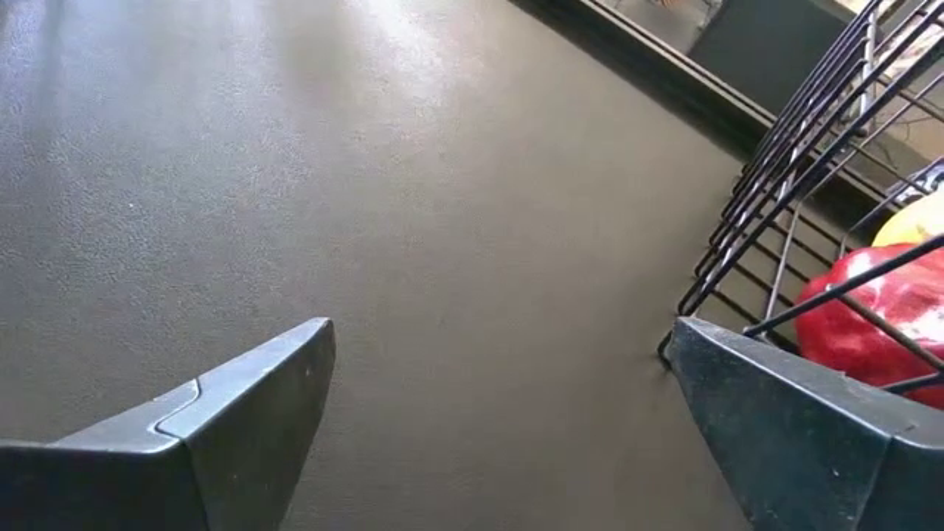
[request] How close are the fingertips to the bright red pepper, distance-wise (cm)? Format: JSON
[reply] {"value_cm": 12.0}
